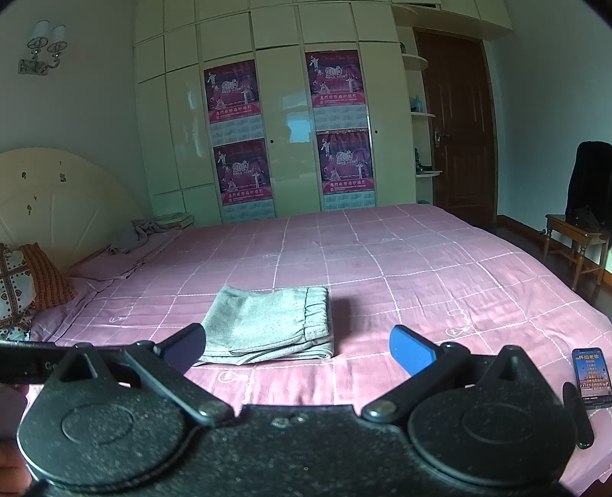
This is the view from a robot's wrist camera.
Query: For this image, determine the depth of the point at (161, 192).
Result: 209.4 centimetres.
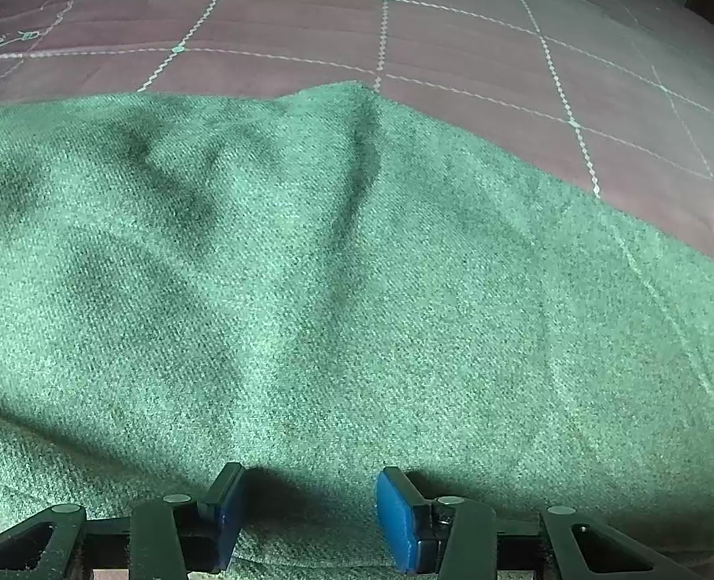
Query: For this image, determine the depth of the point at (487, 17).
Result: 46.3 centimetres.
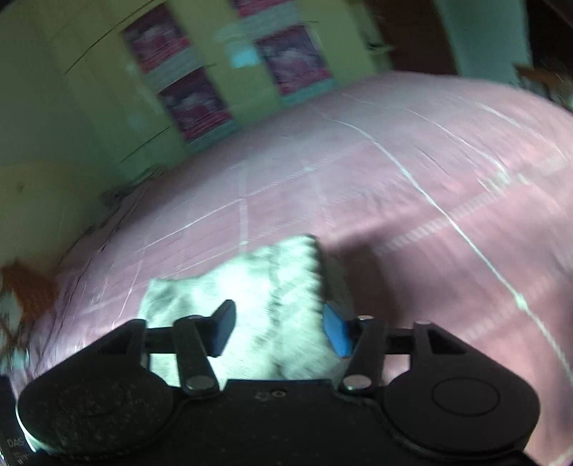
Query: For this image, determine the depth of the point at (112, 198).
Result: 125.1 centimetres.
